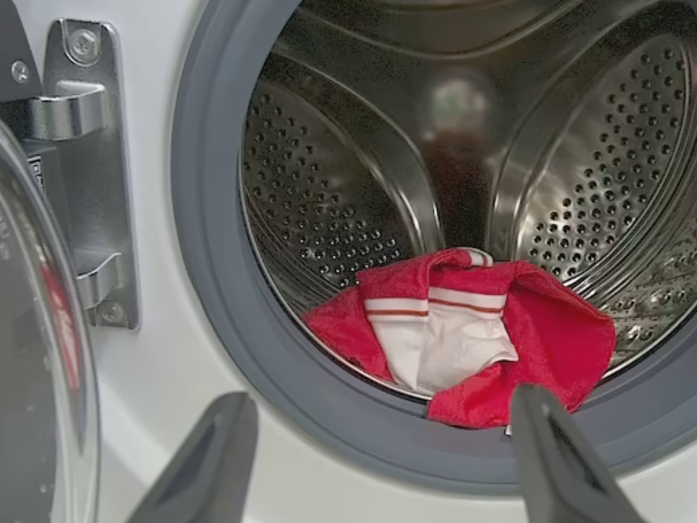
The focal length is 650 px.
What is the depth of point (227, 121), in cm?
26.3
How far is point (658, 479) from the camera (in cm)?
36.2
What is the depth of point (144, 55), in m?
0.25
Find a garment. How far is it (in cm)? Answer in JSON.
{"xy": [460, 325], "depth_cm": 42.7}
